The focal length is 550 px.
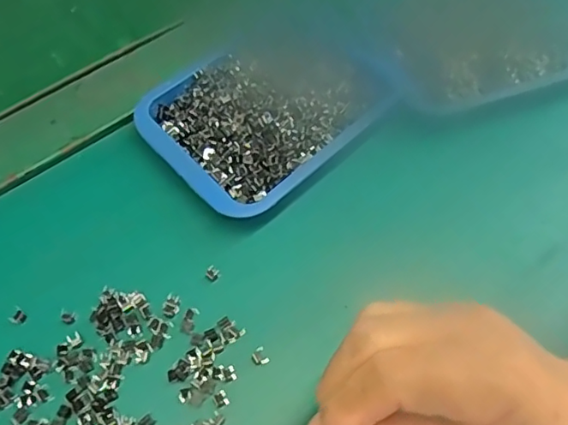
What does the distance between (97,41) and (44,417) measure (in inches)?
10.69

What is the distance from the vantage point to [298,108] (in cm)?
35.4

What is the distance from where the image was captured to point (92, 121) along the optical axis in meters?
0.37

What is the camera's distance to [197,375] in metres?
0.30

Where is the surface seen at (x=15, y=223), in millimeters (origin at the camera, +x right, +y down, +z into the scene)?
(-163, 6, 337)

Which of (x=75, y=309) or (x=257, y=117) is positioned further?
(x=257, y=117)

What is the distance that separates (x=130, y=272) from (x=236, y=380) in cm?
8.9

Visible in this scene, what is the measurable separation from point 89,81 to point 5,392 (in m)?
0.21

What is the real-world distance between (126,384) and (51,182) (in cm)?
13.9

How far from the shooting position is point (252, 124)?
34.6 centimetres

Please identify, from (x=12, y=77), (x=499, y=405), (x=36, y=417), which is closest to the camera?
(x=499, y=405)

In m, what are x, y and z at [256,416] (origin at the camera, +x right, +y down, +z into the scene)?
(-0.014, 0.107, 0.292)

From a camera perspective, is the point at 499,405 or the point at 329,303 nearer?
the point at 499,405

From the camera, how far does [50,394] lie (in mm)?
294

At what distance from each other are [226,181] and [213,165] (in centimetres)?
1.2

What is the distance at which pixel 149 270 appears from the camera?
328 millimetres

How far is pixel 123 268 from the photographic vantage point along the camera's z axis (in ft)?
1.08

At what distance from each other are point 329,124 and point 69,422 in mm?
227

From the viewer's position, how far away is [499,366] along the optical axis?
187mm

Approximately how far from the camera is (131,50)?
40.5cm

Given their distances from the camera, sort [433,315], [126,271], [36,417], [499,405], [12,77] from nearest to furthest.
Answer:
1. [499,405]
2. [433,315]
3. [36,417]
4. [126,271]
5. [12,77]

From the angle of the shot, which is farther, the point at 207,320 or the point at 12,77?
the point at 12,77

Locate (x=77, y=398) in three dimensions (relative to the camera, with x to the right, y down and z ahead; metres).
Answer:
(-0.109, 0.098, 0.293)
